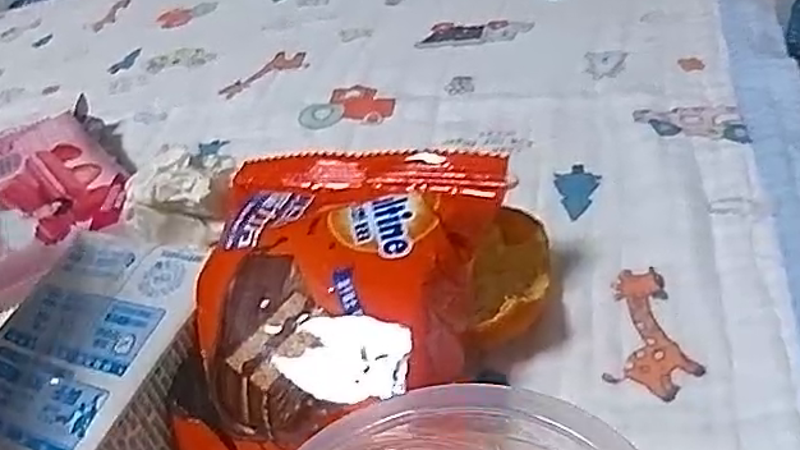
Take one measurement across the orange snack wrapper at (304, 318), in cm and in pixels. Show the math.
Actual size ≈ 7.3 cm
Edges: (197, 294), (464, 354)
Size in pixels = √((464 − 197)² + (354 − 294)²) = 274 px
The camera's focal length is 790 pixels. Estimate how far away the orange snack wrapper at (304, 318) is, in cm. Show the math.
Depth = focal length × actual size ÷ size in pixels = 790 × 7.3 ÷ 274 = 21.0 cm
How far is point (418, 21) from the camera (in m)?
0.411
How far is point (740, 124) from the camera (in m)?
0.296
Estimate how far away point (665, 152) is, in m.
0.290
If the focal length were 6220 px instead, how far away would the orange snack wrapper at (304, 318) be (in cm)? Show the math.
Depth = focal length × actual size ÷ size in pixels = 6220 × 7.3 ÷ 274 = 165.7 cm
